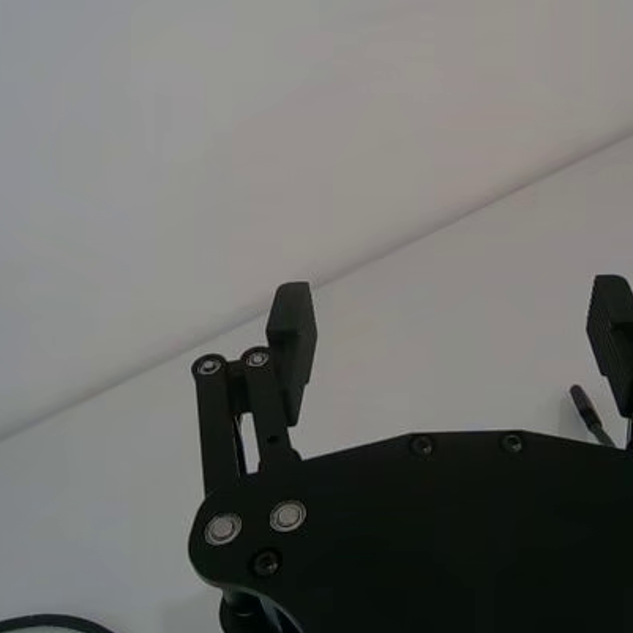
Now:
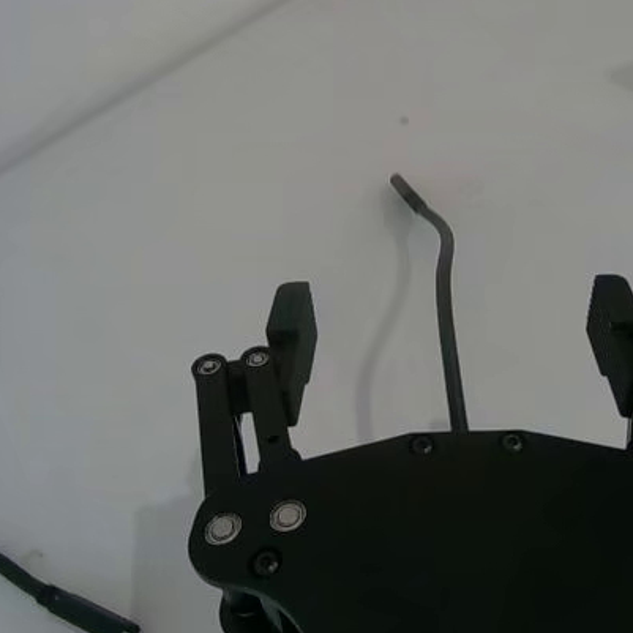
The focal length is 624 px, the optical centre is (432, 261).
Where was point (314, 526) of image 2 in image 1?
on the gripper
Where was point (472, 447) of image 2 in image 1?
on the gripper
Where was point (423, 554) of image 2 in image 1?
on the gripper
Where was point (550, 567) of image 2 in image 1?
on the gripper
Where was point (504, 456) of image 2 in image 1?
on the gripper
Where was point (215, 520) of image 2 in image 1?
on the gripper
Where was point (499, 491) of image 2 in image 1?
on the gripper
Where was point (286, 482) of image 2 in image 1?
on the gripper
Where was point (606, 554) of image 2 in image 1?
on the gripper
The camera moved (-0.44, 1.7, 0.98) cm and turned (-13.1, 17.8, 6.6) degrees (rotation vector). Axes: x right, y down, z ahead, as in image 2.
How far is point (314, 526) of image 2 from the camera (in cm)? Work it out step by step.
Same point in image 1: it moves with the camera, so can't triangulate
Depth ≈ 10.1 cm
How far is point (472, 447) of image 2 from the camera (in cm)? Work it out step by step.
Same point in image 1: it moves with the camera, so can't triangulate
Depth ≈ 11.4 cm
